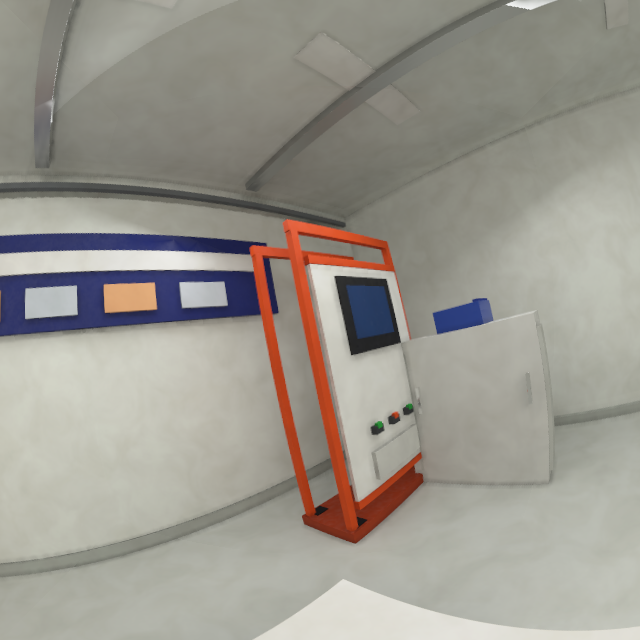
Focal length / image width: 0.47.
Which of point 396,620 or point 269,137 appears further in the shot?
point 269,137

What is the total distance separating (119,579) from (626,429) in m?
4.282

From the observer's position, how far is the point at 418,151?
113.37 inches

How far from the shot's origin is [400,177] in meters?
3.437

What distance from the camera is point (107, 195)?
208.3 centimetres

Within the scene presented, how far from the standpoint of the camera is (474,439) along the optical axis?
1984 mm

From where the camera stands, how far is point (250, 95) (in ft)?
5.782

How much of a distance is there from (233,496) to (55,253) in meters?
2.588

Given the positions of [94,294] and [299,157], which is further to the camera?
[299,157]

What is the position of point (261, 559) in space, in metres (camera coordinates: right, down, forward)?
(-0.404, 1.653, 1.570)

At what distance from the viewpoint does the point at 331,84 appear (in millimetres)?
1798

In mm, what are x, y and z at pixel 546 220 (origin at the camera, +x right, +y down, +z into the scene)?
(2412, -1060, 2416)

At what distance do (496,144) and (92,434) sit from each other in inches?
192.73

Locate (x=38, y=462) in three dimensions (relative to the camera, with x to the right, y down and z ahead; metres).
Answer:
(-2.061, 1.044, 1.305)

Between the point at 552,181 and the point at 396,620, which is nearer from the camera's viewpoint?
the point at 396,620

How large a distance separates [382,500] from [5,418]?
117.17 inches

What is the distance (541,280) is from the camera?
8.346 ft

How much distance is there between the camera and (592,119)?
1730mm

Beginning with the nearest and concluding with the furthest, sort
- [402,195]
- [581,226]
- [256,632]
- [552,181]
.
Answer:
1. [256,632]
2. [581,226]
3. [552,181]
4. [402,195]

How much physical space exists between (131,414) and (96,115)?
2.321 metres

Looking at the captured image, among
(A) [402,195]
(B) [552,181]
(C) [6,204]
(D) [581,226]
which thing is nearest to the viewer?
(C) [6,204]

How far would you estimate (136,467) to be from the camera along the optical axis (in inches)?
72.86

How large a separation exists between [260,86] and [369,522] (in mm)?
3245
